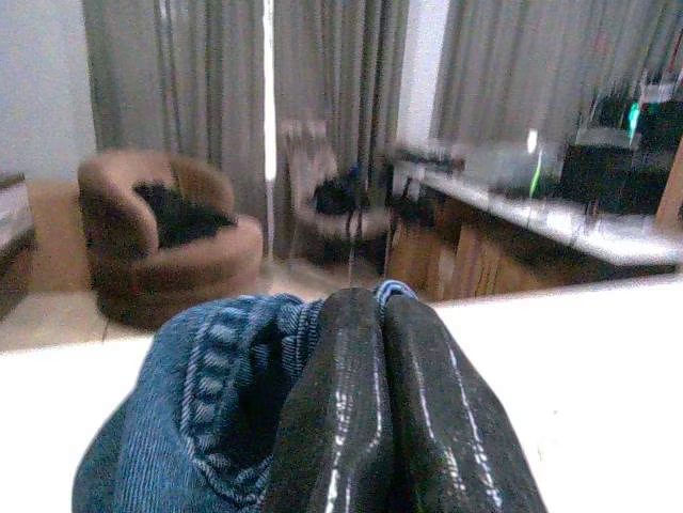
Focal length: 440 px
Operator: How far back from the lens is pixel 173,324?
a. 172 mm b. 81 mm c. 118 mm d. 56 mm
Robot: c
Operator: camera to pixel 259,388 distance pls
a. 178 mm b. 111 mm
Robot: b
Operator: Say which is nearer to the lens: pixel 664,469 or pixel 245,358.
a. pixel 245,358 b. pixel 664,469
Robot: a
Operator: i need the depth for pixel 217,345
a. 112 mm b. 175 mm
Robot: a
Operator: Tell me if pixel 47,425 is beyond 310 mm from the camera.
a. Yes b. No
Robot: a
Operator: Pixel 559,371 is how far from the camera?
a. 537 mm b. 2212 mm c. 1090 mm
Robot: a
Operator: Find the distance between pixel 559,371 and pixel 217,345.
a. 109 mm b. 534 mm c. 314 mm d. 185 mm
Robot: b
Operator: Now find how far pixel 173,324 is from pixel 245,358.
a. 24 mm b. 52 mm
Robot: a
